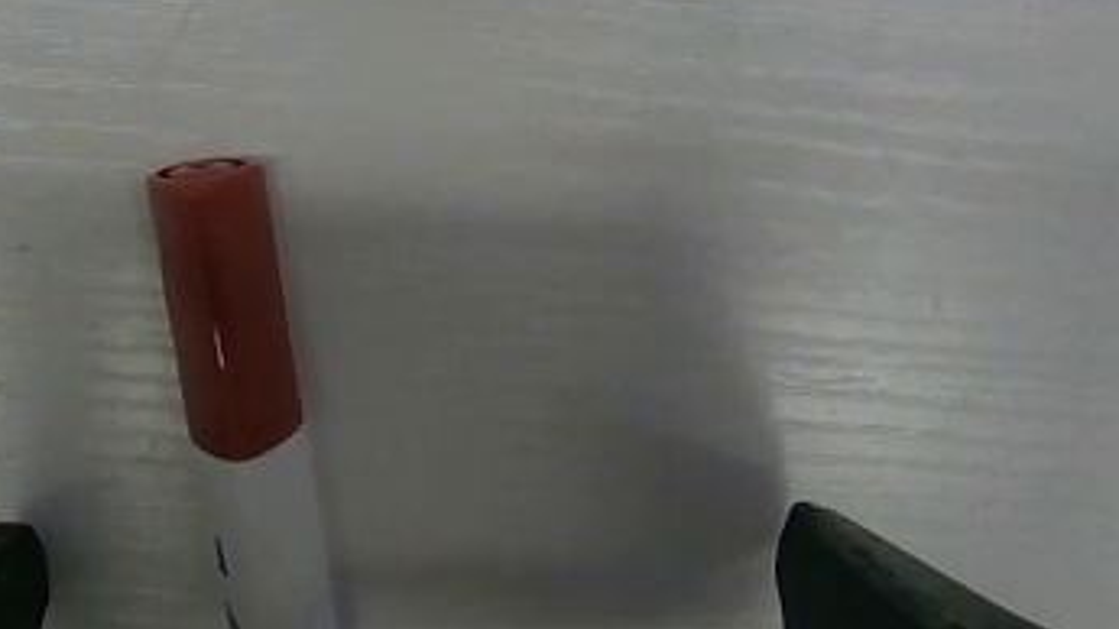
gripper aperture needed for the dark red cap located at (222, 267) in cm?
Approx. 1.2 cm.
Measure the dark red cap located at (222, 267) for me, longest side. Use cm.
Approx. 3.2 cm.
